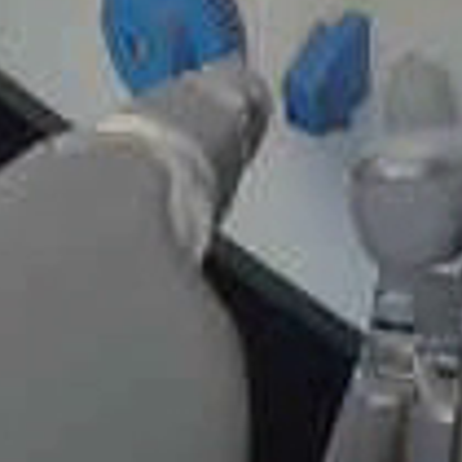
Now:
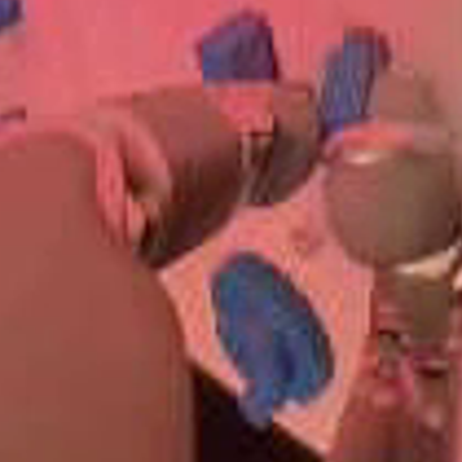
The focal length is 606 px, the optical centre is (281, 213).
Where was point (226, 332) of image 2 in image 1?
[112, 17]
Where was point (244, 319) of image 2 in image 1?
out of view
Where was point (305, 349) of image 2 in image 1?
[205, 15]
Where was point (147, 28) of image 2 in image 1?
out of view
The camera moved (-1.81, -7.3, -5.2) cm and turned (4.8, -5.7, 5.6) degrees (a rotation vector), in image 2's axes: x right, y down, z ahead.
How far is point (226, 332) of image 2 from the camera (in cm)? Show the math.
Match in image 1: (112, 17)
Lens distortion: too large to triangulate
Depth ≈ 26.0 cm
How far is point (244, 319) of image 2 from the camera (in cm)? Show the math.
Match in image 1: out of view, so can't triangulate
Depth ≈ 24.4 cm
